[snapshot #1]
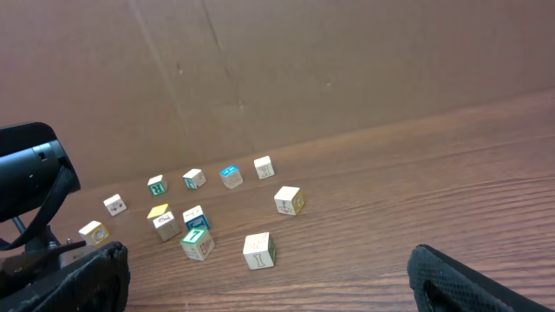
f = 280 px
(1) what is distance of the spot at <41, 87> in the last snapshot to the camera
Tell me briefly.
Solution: About 0.670 m from the camera.
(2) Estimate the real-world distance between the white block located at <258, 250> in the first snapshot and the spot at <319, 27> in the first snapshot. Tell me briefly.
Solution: About 0.421 m.
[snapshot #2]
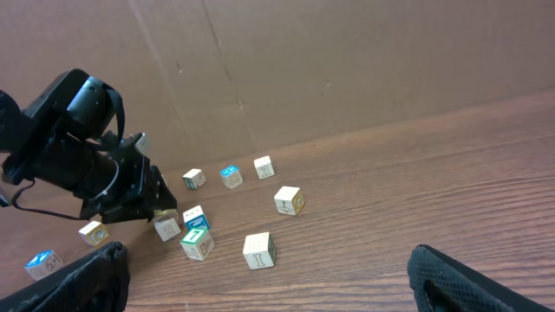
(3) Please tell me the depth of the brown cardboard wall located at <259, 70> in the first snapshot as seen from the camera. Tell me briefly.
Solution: Looks like 0.583 m.
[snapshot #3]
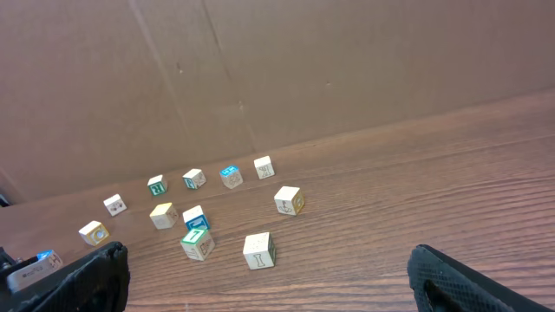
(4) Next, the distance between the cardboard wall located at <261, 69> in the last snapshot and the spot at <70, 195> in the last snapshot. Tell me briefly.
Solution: ~0.637 m
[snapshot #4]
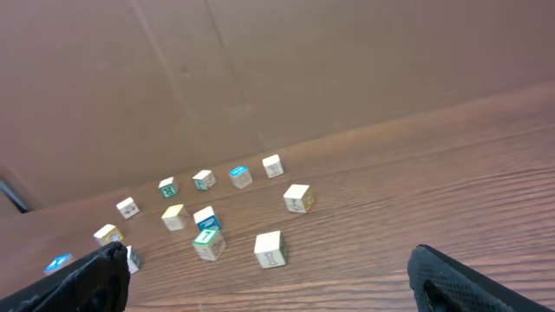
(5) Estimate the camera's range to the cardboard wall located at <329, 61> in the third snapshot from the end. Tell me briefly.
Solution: 0.556 m.
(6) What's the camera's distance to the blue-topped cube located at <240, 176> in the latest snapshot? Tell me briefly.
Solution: About 0.529 m.
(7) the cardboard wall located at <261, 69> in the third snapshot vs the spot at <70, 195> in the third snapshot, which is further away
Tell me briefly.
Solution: The spot at <70, 195> in the third snapshot is farther.
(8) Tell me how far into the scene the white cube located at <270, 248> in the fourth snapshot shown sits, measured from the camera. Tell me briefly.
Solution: I'd say 0.327 m.
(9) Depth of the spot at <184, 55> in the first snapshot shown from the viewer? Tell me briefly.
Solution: Maybe 0.586 m.
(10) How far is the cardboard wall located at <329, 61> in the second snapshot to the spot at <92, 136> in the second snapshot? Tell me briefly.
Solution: Looks like 0.428 m.
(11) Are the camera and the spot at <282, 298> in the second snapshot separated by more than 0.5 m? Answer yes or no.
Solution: no
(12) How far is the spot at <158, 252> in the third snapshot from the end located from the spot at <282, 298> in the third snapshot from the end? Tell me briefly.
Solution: It's about 0.226 m.
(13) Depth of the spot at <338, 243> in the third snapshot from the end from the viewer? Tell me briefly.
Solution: I'd say 0.337 m.
